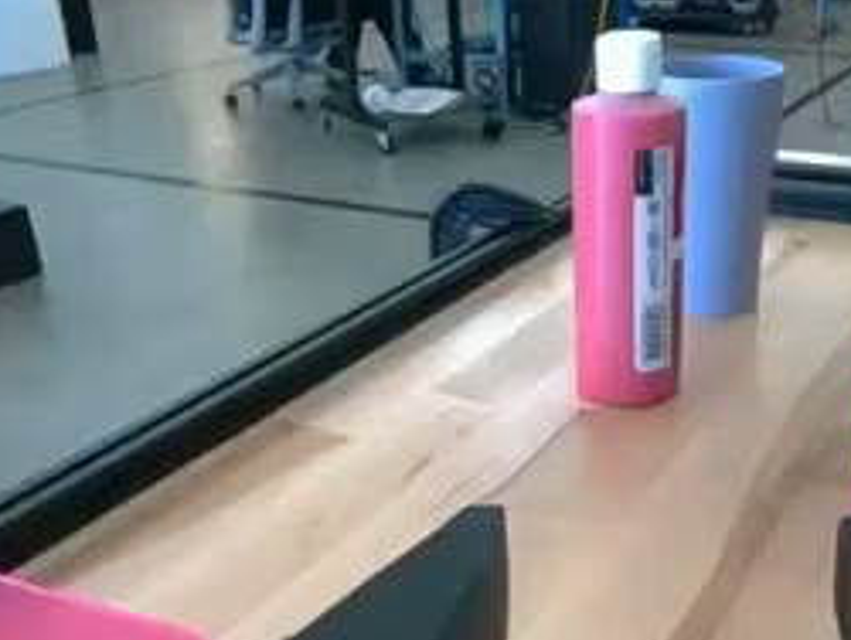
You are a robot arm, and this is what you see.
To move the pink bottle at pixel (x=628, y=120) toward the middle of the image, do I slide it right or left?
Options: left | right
left
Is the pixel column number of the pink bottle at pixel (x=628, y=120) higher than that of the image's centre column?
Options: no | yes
yes
